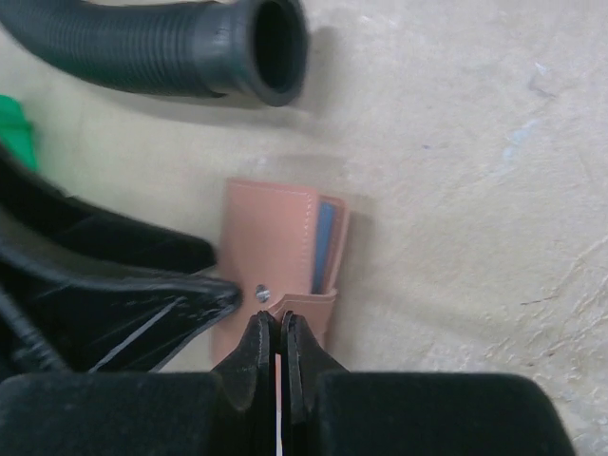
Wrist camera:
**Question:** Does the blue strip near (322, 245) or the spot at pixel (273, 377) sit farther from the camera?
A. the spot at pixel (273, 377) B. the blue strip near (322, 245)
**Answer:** B

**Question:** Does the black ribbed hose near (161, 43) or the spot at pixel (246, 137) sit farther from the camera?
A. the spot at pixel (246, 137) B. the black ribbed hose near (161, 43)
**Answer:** A

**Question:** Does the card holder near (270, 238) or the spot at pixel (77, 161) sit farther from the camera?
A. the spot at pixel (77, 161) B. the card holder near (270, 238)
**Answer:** A

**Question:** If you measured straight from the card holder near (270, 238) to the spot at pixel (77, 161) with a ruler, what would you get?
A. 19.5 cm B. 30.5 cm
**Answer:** A

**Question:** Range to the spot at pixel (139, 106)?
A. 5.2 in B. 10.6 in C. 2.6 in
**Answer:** B

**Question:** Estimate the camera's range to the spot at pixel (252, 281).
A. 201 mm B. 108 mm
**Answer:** A

